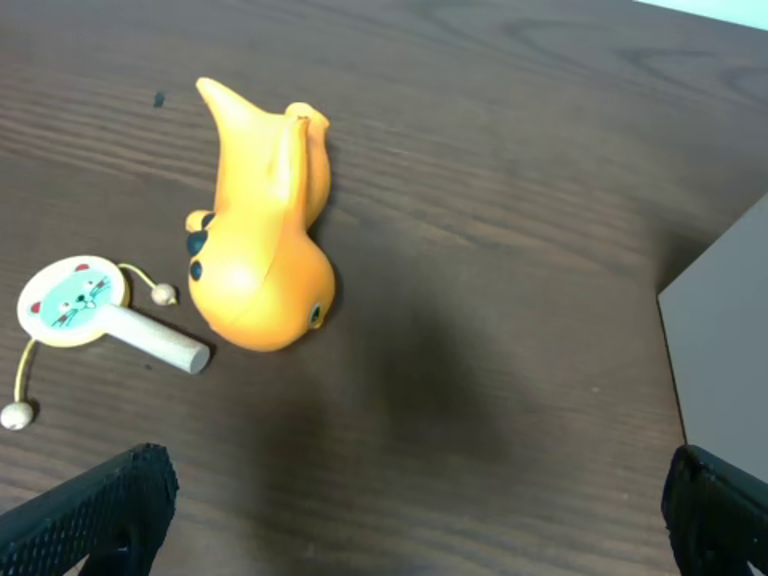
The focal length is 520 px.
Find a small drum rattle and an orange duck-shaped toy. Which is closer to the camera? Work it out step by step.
Small drum rattle: at (76, 296), depth ≈ 26.3 cm
Orange duck-shaped toy: at (260, 282), depth ≈ 22.3 cm
Compare the depths: 22.3 < 26.3
Closer to the camera: orange duck-shaped toy
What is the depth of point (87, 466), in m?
0.231
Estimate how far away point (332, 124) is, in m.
0.363
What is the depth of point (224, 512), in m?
0.230
